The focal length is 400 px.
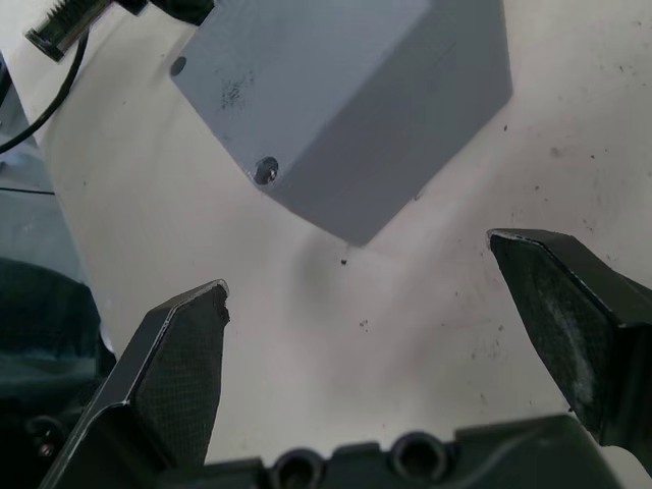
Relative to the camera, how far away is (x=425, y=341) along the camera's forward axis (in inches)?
4.57

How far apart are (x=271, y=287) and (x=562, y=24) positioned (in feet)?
0.42

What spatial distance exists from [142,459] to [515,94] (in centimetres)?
13.6

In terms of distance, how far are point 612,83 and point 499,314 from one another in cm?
7.5

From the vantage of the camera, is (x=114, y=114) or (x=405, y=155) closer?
(x=405, y=155)

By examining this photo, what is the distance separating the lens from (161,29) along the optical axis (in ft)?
0.75

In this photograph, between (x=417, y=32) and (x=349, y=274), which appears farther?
(x=349, y=274)

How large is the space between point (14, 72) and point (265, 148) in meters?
0.31

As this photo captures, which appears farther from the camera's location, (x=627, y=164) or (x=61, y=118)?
(x=61, y=118)

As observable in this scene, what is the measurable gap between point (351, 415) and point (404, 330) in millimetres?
29

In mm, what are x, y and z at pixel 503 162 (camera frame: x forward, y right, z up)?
(122, 54, 24)

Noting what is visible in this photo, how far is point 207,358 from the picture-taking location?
0.09m

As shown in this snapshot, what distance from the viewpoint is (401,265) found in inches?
4.98

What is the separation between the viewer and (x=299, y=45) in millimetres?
97

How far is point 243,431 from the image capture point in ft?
0.42

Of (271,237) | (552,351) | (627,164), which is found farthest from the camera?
(271,237)

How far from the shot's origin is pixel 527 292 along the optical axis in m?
0.09

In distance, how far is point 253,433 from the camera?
0.419 feet

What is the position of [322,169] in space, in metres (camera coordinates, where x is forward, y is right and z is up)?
(0.097, -0.001, 0.017)

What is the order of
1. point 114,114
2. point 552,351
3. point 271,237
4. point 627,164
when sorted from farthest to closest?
point 114,114 → point 271,237 → point 627,164 → point 552,351

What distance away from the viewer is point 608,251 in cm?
10.3

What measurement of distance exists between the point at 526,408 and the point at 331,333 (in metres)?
0.06

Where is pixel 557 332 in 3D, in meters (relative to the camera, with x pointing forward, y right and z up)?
(0.077, 0.044, -0.018)
